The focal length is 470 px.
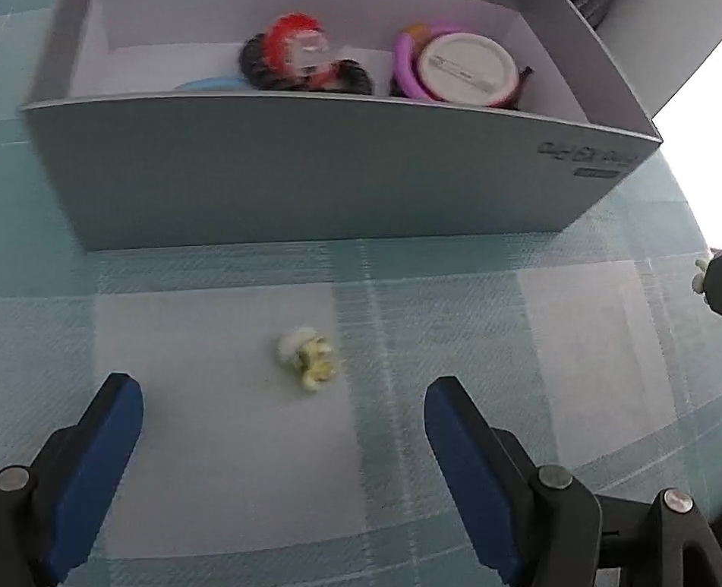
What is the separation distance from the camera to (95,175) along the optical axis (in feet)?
0.30

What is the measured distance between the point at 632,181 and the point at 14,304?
0.902 feet

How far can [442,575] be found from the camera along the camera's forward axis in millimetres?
120

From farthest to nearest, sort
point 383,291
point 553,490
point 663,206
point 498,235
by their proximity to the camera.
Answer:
point 663,206
point 498,235
point 383,291
point 553,490

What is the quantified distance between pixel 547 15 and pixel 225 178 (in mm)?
157

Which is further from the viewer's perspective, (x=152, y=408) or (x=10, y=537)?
(x=152, y=408)

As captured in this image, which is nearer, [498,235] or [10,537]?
[10,537]

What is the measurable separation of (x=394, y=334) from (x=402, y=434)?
31mm

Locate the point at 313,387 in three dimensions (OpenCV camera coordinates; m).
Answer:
(-0.013, 0.026, 0.126)

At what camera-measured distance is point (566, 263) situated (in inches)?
6.99

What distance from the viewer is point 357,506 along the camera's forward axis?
0.12 m

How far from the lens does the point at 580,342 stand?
6.52 inches

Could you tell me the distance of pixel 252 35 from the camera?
0.17 meters

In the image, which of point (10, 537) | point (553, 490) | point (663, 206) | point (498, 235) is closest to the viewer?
point (10, 537)

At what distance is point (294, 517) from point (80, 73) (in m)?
0.14

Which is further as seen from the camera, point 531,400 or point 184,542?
point 531,400

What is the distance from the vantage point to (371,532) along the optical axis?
0.12 metres

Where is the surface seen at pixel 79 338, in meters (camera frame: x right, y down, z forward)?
(-0.077, 0.014, 0.113)

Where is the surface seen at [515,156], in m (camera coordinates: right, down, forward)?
(0.044, -0.037, 0.121)

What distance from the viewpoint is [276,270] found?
5.49 inches

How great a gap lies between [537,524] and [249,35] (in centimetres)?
18.8

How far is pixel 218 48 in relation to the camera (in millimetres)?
164

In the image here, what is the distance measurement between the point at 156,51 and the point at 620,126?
0.590 ft
